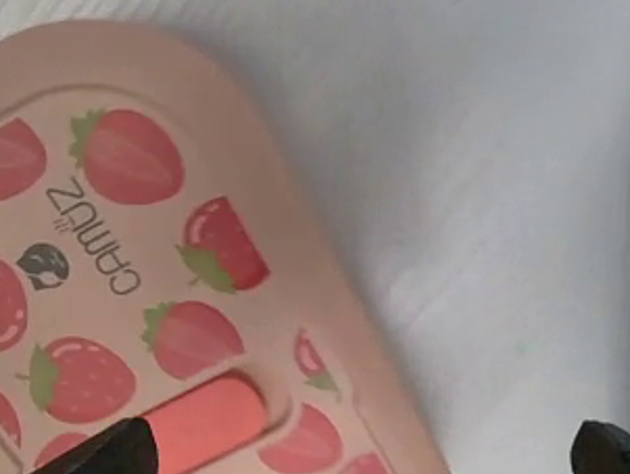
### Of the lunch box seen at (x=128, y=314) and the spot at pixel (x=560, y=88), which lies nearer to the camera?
the lunch box seen at (x=128, y=314)

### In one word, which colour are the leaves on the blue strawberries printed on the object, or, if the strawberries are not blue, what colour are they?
Red

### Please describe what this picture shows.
The picture shows part of a pink, rounded object decorated with printed fruit and lettering, lying on a white surface, with dark gripper tips visible at the bottom edge.

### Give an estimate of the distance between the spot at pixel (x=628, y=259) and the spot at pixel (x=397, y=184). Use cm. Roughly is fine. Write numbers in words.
eight centimetres

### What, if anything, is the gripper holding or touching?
The gripper does not appear to be holding anything.

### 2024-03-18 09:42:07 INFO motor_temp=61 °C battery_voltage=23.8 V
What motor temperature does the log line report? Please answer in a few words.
61 °C

